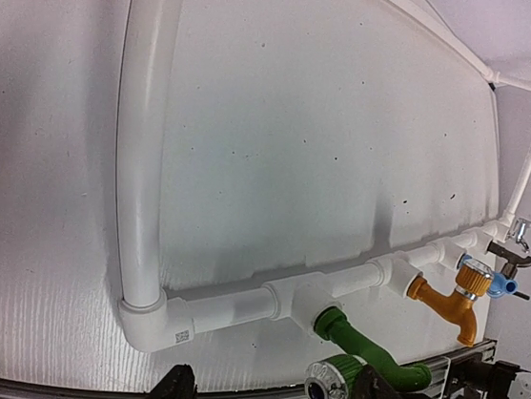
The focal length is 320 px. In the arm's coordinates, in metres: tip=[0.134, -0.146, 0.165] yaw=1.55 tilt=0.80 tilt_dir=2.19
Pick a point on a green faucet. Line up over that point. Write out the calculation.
Green faucet: pixel (371, 348)
Spot straight below the gripper: (156, 298)
Error right in the image ≈ 0.132 m
Error up in the image ≈ -0.048 m
Image right, in the arm's axes = (cos(yaw), sin(yaw)) = (cos(1.55), sin(1.55)) = (0.021, 1.000)
Image up, in the arm's axes = (-sin(yaw), cos(yaw)) = (-1.000, 0.021)
Move = error right × image right + error up × image up = 0.132 × (0.021, 1.000) + (-0.048) × (-1.000, 0.021) = (0.051, 0.131) m
Target = tip + move = (0.134, -0.146) + (0.051, 0.131) = (0.185, -0.015) m
Distance to move = √(0.051² + 0.131²) = 0.141 m
Lined up to begin with (within 0.02 m)? 0.141 ≥ 0.02, so no
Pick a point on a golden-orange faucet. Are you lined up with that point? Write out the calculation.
Golden-orange faucet: pixel (447, 304)
Spot straight below the gripper: (156, 298)
Error right in the image ≈ 0.273 m
Error up in the image ≈ -0.045 m
Image right, in the arm's axes = (cos(yaw), sin(yaw)) = (cos(1.55), sin(1.55)) = (0.021, 1.000)
Image up, in the arm's axes = (-sin(yaw), cos(yaw)) = (-1.000, 0.021)
Move = error right × image right + error up × image up = 0.273 × (0.021, 1.000) + (-0.045) × (-1.000, 0.021) = (0.051, 0.272) m
Target = tip + move = (0.134, -0.146) + (0.051, 0.272) = (0.185, 0.126) m
Distance to move = √(0.051² + 0.272²) = 0.277 m
Lined up (within 0.02 m)? 0.277 ≥ 0.02, so no
